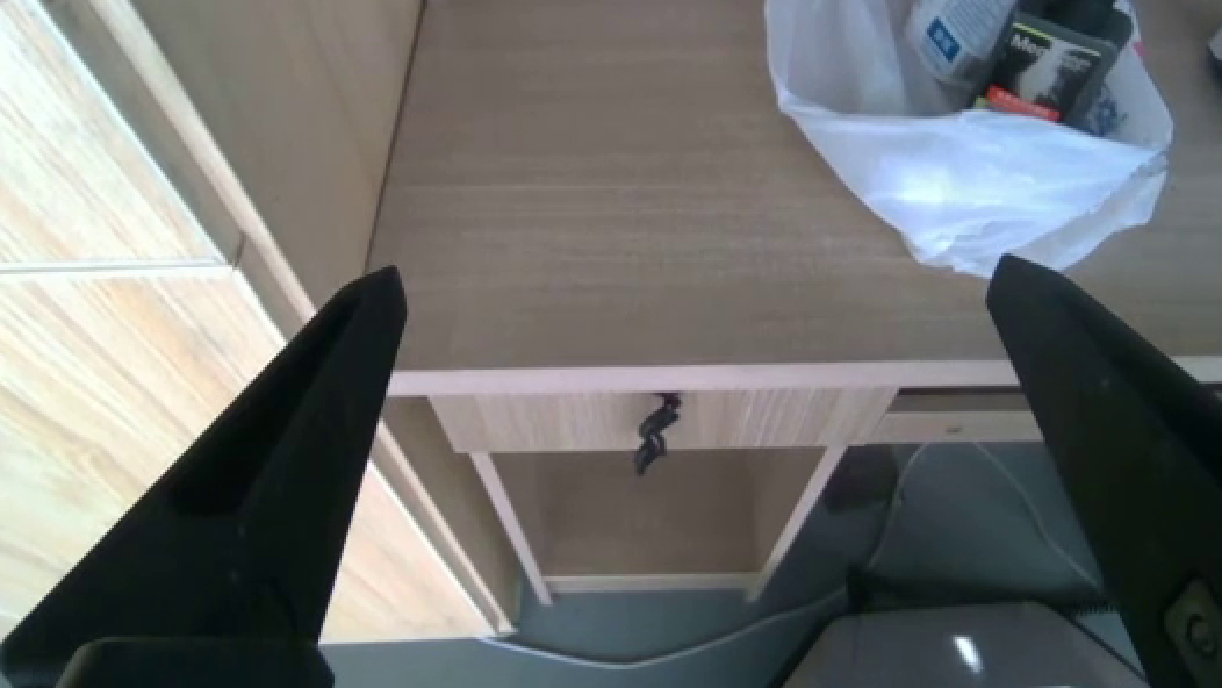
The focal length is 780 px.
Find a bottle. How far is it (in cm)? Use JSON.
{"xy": [1069, 31], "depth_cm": 41.5}
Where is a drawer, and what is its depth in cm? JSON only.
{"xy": [786, 414], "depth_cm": 49.8}
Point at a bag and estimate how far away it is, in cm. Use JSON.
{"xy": [990, 182], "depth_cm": 40.5}
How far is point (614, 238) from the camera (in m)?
0.46
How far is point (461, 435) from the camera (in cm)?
51.8
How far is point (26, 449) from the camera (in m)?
0.46
